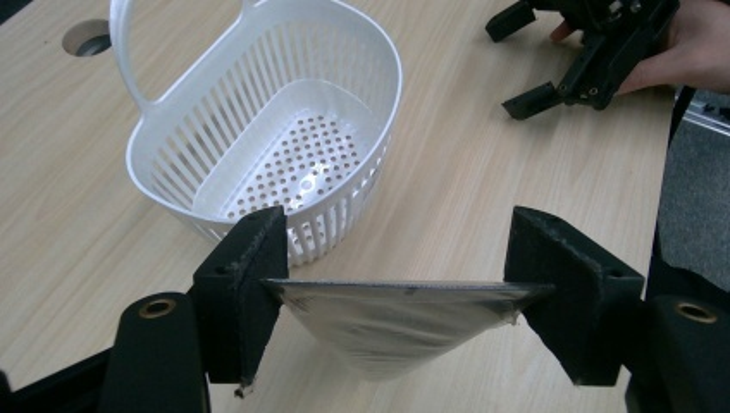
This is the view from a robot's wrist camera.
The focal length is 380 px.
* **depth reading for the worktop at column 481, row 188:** 29 cm
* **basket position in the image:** column 266, row 129
